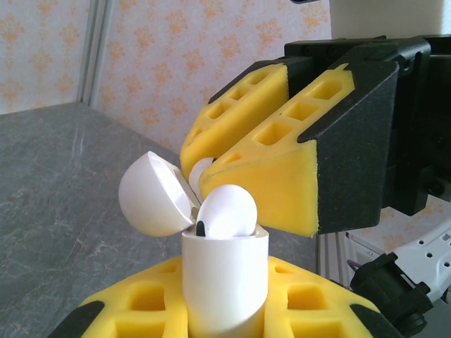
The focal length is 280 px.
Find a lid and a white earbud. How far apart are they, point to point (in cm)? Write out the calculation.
Lid: pixel (158, 202), depth ≈ 6.0 cm
White earbud: pixel (227, 211), depth ≈ 6.6 cm
Gap across the image ≈ 1.5 cm
Depth gap = 6.6 - 6.0 = 0.6 cm
Straight-line distance = √(gap across the image² + depth gap²) = √(1.5² + 0.6²) = 1.6 cm
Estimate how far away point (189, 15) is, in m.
0.64
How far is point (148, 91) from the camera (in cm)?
73.6
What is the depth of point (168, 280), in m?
0.07
